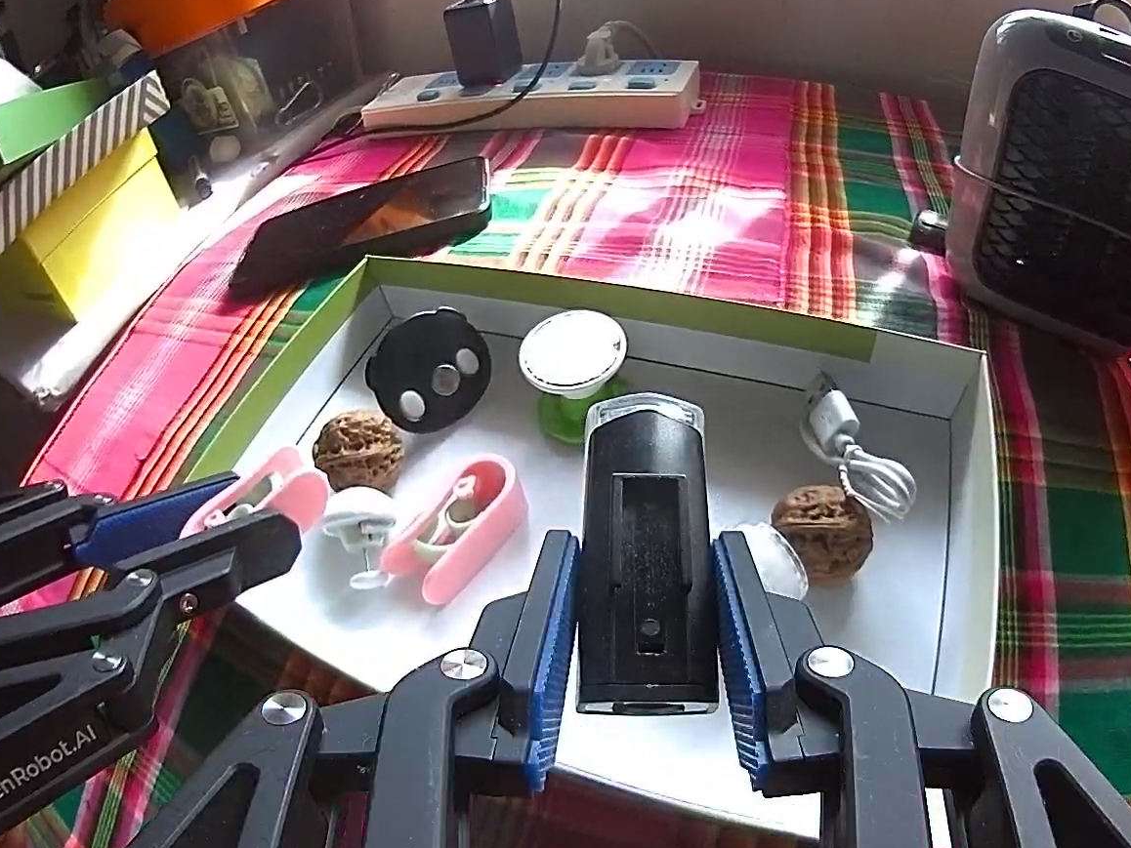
Input: Would a 10 mm slot accommodate the pink clip seen at (482, 507) widthwise? Write 1 for yes and 0 for no.
Output: 0
Input: Which is farther away in this picture, the white power strip or the pink clip seen at (482, 507)?
Output: the white power strip
